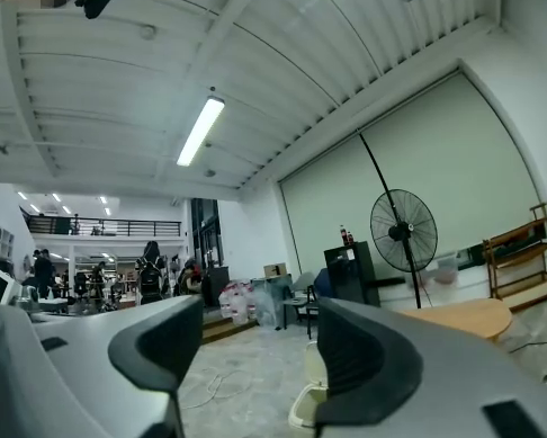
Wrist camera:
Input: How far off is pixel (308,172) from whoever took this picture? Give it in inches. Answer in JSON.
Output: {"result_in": 115.6}
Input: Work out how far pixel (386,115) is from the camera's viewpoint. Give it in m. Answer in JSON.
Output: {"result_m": 1.940}
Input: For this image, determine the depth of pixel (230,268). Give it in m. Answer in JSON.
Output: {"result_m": 4.333}
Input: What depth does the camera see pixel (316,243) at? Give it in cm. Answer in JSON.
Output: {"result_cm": 276.6}
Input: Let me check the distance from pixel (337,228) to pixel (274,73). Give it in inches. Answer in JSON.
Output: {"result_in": 86.9}
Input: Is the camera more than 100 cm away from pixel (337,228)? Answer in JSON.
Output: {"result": true}
